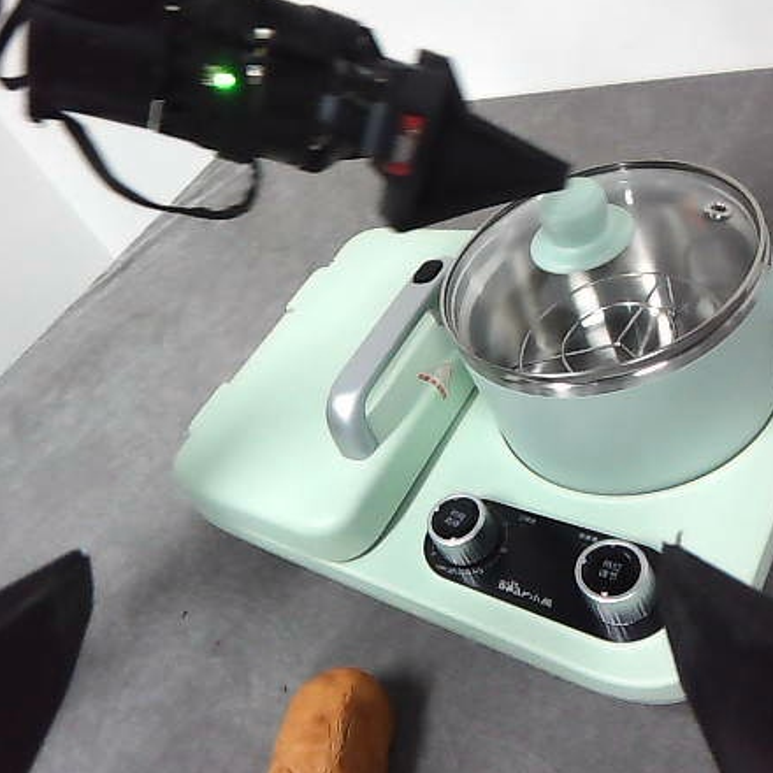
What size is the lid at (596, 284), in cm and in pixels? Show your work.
True size ≈ 15.3 cm
Edges: (462, 348), (757, 208)
Apparent size = √((757 − 462)² + (348 − 208)²) = 327 px
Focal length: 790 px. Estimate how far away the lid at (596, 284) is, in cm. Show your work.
Distance = focal length × true size ÷ apparent size = 790 × 15.3 ÷ 327 = 37.0 cm
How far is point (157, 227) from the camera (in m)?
1.03
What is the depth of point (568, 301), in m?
0.40
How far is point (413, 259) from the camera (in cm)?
56.4
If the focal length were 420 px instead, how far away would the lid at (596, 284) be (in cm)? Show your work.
Distance = focal length × true size ÷ apparent size = 420 × 15.3 ÷ 327 = 19.7 cm
